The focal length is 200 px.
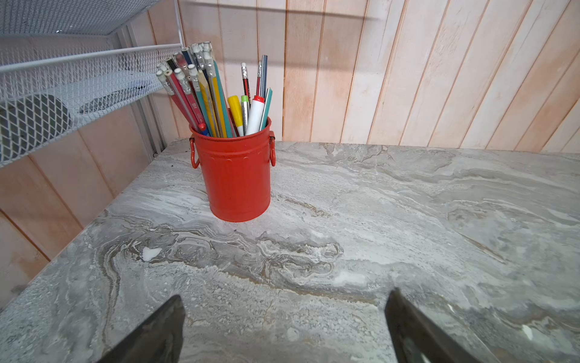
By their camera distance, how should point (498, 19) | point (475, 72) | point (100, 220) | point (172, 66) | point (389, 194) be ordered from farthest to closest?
point (475, 72) > point (498, 19) > point (389, 194) > point (100, 220) > point (172, 66)

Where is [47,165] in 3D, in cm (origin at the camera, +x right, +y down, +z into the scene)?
(-31.5, -2.6, 26.9)

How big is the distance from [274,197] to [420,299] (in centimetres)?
20.4

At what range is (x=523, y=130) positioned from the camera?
1.543 feet

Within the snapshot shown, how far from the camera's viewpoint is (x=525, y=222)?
286 millimetres

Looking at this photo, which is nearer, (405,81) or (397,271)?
(397,271)

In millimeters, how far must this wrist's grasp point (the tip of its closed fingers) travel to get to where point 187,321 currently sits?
133

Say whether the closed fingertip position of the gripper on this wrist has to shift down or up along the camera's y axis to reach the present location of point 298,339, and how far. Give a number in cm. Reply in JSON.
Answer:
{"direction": "down", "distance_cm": 7.0}

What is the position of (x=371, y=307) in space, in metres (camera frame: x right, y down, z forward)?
(0.082, 0.107, 0.192)

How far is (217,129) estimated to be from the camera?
21.1 centimetres

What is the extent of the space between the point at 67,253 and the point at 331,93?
457 millimetres

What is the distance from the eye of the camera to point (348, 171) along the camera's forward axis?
14.57 inches

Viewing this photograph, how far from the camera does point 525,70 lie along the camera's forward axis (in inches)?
15.86

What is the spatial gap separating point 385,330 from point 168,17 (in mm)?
499

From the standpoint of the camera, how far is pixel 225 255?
229mm

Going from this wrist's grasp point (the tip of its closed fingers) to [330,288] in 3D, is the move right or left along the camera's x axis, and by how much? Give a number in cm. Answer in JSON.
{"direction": "right", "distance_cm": 4.5}

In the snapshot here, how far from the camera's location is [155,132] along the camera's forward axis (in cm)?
42.8

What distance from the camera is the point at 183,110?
19.6 cm

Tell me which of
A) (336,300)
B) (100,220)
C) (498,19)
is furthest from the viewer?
(498,19)

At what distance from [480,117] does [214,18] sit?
578 millimetres

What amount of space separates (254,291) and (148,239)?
5.66 inches

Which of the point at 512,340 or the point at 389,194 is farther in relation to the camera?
the point at 389,194

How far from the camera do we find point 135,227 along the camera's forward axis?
25.4 centimetres

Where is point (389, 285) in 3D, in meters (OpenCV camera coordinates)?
(0.108, 0.096, 0.209)

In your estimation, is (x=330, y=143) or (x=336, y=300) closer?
(x=336, y=300)

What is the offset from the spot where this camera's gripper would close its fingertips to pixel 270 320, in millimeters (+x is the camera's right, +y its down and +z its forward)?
(-13, 62, 85)

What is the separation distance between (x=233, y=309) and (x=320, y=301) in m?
0.08
